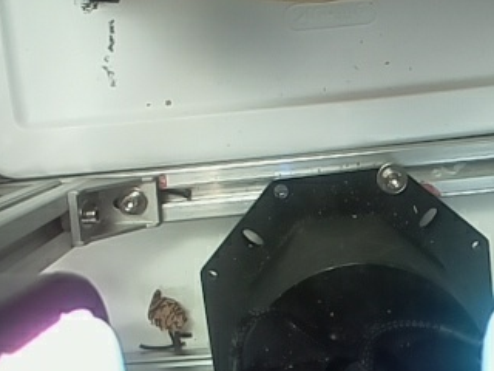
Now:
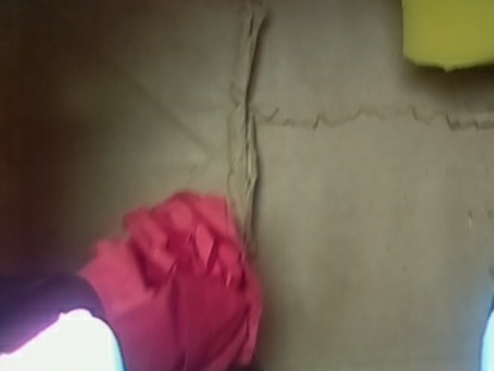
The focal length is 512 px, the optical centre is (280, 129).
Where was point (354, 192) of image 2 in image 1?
out of view
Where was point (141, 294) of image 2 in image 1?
out of view
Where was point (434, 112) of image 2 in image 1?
out of view
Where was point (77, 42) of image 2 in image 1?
out of view
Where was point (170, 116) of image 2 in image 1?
out of view
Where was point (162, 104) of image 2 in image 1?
out of view
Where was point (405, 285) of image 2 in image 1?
out of view
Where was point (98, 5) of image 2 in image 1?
out of view
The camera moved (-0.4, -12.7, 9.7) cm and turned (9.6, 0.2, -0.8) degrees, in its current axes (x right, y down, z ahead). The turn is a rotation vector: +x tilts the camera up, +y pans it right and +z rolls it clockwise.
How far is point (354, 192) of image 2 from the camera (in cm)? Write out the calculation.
Match in image 1: out of view, so can't triangulate
Estimated depth ~ 19.3 cm
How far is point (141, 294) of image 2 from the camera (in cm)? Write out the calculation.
Match in image 1: out of view, so can't triangulate
Estimated depth ~ 13.4 cm
